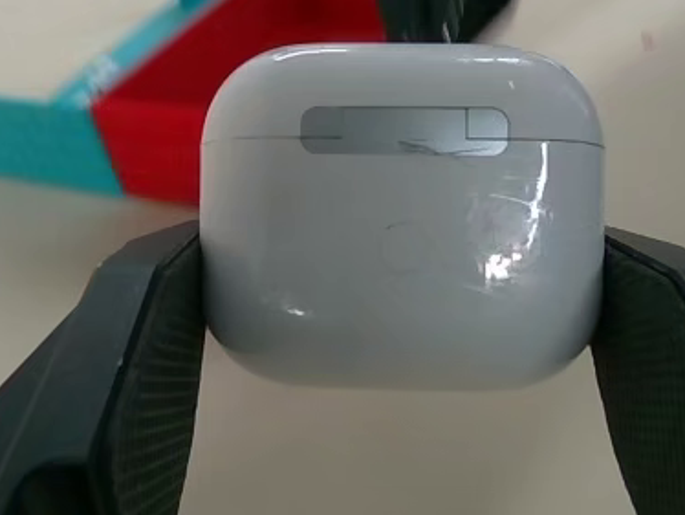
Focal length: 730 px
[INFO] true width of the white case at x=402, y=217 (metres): 0.051
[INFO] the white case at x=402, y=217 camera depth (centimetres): 8.7
